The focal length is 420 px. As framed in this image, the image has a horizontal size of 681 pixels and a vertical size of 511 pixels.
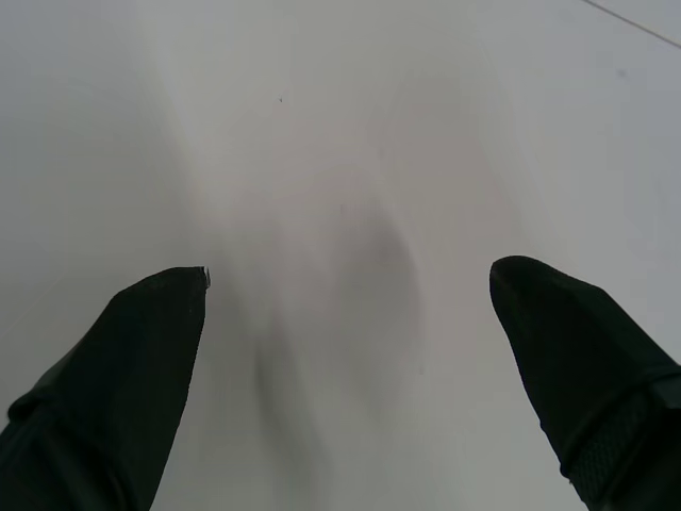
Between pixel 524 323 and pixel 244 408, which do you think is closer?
pixel 524 323

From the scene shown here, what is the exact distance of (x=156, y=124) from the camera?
132mm

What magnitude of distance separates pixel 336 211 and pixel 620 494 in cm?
10.1

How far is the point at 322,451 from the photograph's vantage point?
0.112 meters

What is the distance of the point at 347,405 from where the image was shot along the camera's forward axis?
119 mm

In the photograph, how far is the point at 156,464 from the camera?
0.070 m

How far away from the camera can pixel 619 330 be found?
64mm

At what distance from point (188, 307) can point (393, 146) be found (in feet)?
0.332

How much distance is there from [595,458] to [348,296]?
0.077 metres

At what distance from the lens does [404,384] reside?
12.3 cm

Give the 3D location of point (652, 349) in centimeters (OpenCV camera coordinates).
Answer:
(4.6, 1.4, 6.1)

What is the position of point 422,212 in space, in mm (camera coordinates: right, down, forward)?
(31, -15, 148)

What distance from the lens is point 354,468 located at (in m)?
0.112

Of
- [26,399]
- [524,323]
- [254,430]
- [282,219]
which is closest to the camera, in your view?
[26,399]

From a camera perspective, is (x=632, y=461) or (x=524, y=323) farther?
(x=524, y=323)

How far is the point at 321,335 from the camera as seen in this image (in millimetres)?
124

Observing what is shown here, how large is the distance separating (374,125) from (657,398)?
4.94 inches

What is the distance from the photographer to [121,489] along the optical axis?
0.203 ft

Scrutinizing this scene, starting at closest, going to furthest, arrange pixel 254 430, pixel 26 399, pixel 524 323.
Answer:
1. pixel 26 399
2. pixel 524 323
3. pixel 254 430

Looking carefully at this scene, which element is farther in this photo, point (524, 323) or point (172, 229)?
point (172, 229)

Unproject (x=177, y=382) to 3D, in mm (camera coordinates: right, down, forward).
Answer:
(-30, 24, 79)

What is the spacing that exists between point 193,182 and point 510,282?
93 millimetres

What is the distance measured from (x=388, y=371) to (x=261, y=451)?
0.042 metres
